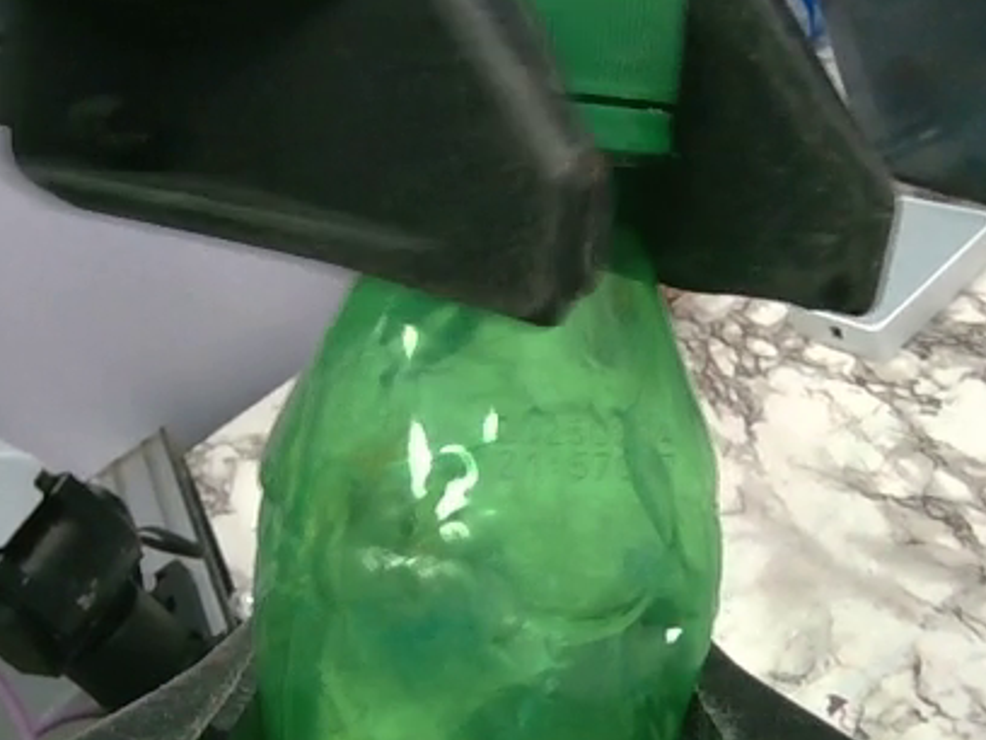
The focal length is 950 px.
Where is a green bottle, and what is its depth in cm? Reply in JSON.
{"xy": [494, 535], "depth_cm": 9.5}
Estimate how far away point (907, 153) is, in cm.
56.8
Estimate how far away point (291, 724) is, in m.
0.103
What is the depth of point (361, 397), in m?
0.099
